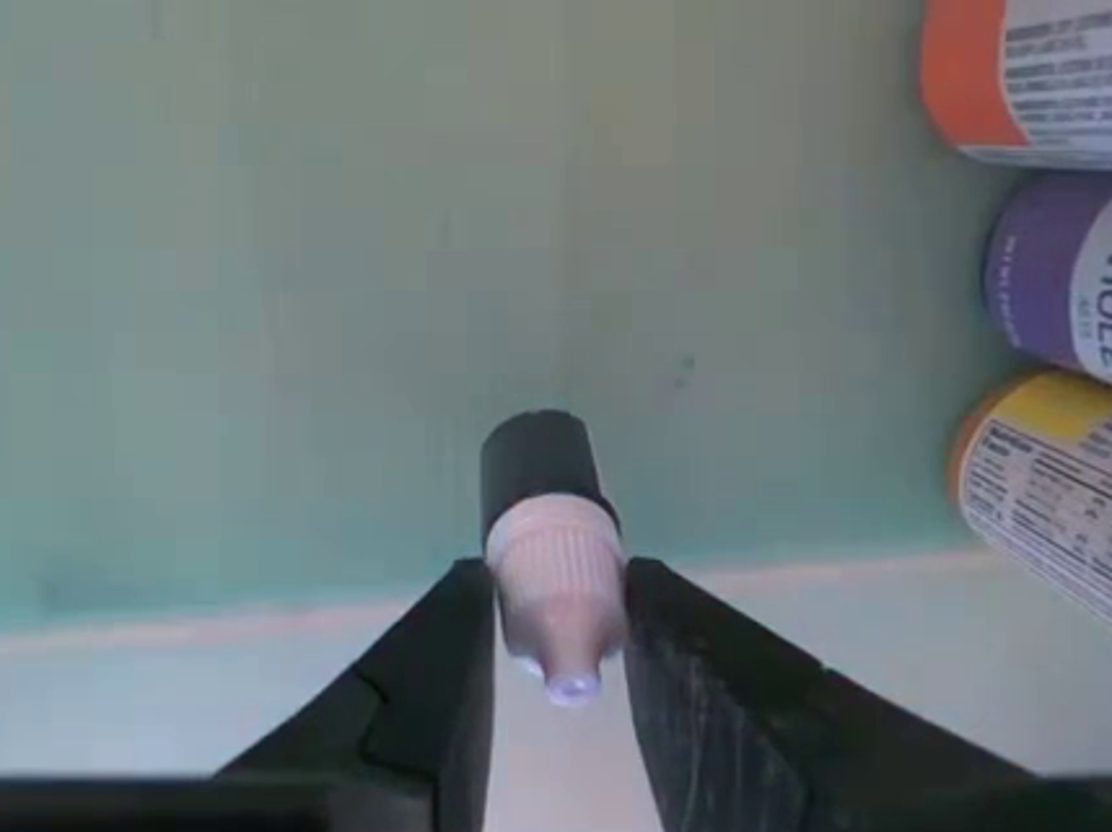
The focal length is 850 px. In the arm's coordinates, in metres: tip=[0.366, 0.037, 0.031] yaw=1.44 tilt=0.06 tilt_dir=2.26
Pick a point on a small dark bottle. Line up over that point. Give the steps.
Small dark bottle: pixel (543, 530)
Spot straight below the gripper: (546, 608)
Offset right in the picture ≈ -0.002 m
Offset up in the picture ≈ 0.012 m
Picture right, in the arm's axes = (cos(yaw), sin(yaw)) = (cos(1.44), sin(1.44)) = (0.130, 0.991)
Picture up, in the arm's axes = (-sin(yaw), cos(yaw)) = (-0.991, 0.130)
Move = offset right * picture right + offset up * picture up = -0.002 * (0.130, 0.991) + 0.012 * (-0.991, 0.130) = (-0.012, 0.000) m
Goal = tip + move = (0.366, 0.037) + (-0.012, 0.000) = (0.354, 0.037) m
Length of the move = sqrt((-0.012)^2 + 0.000^2) = 0.012 m
Lined up already (within 0.02 m)? 0.012 < 0.02, so yes
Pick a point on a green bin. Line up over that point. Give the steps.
Green bin: pixel (156, 309)
Spot straight below the gripper: (546, 608)
Offset right in the picture ≈ -0.058 m
Offset up in the picture ≈ 0.033 m
Picture right, in the arm's axes = (cos(yaw), sin(yaw)) = (cos(1.44), sin(1.44)) = (0.130, 0.991)
Picture up, in the arm's axes = (-sin(yaw), cos(yaw)) = (-0.991, 0.130)
Move = offset right * picture right + offset up * picture up = -0.058 * (0.130, 0.991) + 0.033 * (-0.991, 0.130) = (-0.040, -0.053) m
Goal = tip + move = (0.366, 0.037) + (-0.040, -0.053) = (0.326, -0.016) m
Length of the move = sqrt((-0.040)^2 + (-0.053)^2) = 0.066 m
Lined up already (within 0.02 m)? 0.066 >= 0.02, so no
